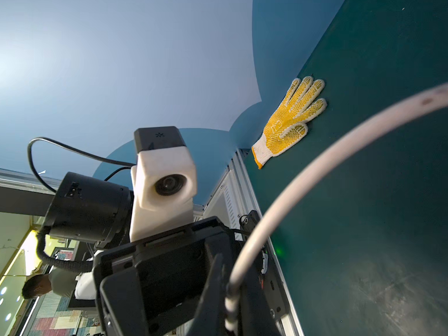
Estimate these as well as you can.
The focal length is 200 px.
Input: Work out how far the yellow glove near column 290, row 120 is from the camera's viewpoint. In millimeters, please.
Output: 427 mm
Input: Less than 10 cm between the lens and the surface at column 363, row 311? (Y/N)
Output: N
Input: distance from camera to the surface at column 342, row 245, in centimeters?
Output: 28.5 cm
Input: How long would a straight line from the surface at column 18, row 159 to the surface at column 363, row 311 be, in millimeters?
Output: 795 mm
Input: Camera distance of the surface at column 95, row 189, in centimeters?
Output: 22.2 cm
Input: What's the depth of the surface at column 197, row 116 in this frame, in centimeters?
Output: 53.1 cm
